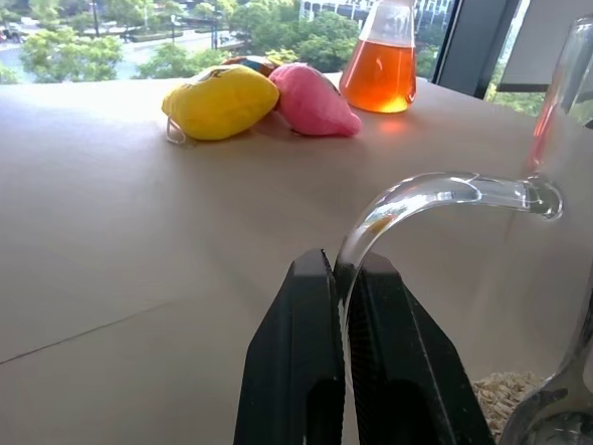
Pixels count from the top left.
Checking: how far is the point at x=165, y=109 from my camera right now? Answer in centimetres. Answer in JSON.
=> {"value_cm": 34.6}
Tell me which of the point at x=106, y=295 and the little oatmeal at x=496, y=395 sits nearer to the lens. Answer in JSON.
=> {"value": "little oatmeal at x=496, y=395"}
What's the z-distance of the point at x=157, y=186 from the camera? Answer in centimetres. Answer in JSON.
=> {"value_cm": 26.9}
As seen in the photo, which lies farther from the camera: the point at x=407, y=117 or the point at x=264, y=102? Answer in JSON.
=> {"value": "point at x=407, y=117"}
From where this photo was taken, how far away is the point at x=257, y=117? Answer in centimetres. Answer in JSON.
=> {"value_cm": 35.0}
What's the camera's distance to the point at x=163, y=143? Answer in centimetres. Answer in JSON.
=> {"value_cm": 33.3}
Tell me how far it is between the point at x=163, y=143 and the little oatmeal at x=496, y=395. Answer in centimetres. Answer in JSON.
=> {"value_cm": 29.9}
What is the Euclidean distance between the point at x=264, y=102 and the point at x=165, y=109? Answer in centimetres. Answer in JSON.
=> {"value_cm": 8.7}
